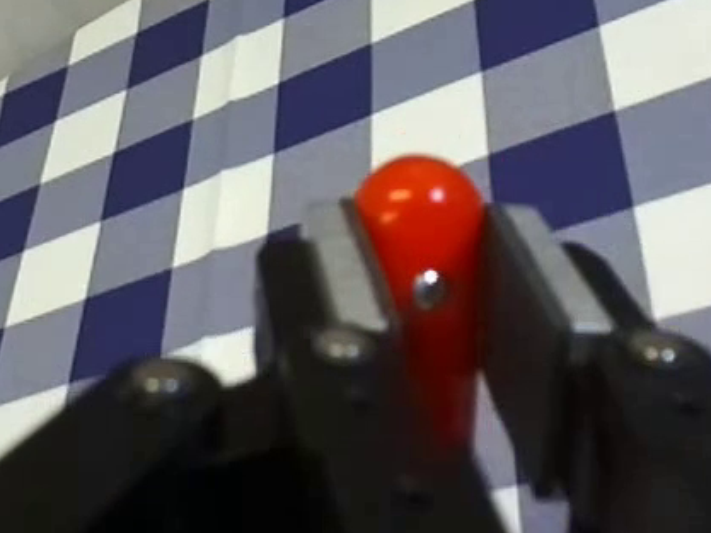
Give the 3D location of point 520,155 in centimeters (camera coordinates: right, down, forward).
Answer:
(5.2, -3.6, 41.1)

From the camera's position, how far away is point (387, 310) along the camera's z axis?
143mm

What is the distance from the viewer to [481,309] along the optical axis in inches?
6.59

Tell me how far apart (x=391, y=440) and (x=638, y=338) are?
40mm

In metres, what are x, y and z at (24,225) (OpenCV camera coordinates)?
(-0.149, -0.018, 0.549)

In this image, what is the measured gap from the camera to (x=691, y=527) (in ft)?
0.34

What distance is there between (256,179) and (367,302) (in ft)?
1.10

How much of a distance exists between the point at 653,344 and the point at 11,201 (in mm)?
472

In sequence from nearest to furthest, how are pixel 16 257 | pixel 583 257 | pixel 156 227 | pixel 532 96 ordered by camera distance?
pixel 583 257
pixel 532 96
pixel 156 227
pixel 16 257

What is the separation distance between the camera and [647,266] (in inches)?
14.27

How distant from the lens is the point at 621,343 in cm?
13.5

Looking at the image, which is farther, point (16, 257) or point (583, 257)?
point (16, 257)

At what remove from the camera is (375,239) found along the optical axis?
0.544 ft

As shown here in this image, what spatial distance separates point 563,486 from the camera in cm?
14.1

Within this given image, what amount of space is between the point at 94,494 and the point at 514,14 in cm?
37.6

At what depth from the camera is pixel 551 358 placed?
140 millimetres

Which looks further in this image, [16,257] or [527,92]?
[16,257]

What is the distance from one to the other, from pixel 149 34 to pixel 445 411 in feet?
1.48

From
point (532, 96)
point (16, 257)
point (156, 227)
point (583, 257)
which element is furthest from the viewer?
point (16, 257)

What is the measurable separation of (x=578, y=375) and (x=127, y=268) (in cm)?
37.2

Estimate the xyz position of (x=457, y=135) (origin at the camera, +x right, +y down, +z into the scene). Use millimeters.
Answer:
(34, -45, 433)

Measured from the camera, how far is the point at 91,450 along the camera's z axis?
0.361 ft

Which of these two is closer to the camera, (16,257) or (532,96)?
(532,96)
